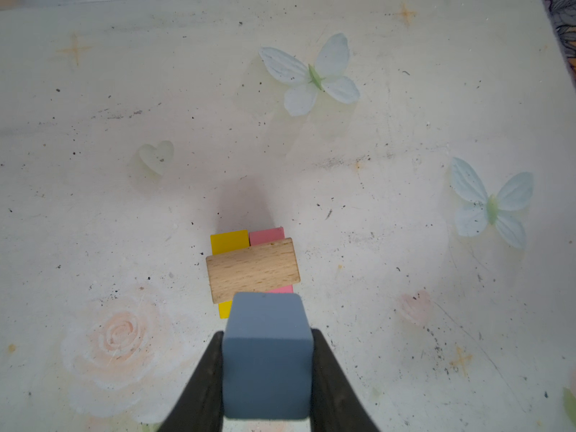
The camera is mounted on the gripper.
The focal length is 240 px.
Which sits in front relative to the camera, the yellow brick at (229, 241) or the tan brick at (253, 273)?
The tan brick.
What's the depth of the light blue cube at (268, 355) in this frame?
About 7.9 centimeters.
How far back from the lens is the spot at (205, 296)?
About 22.4 centimeters.
